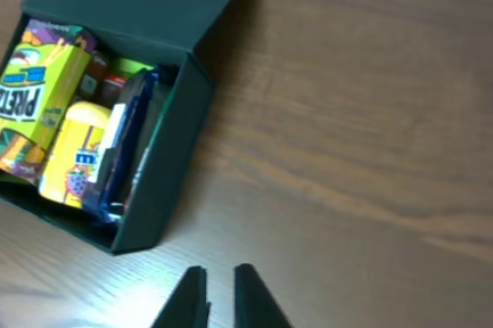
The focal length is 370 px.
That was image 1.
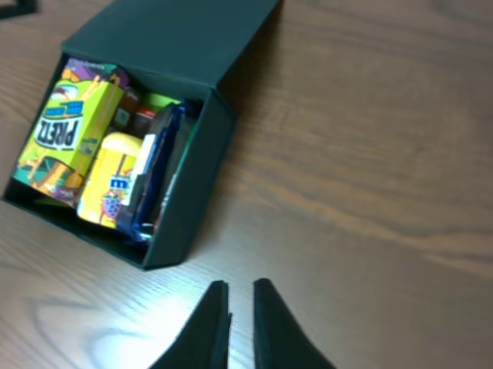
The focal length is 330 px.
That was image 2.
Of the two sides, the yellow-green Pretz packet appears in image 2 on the left.
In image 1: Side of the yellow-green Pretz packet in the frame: left.
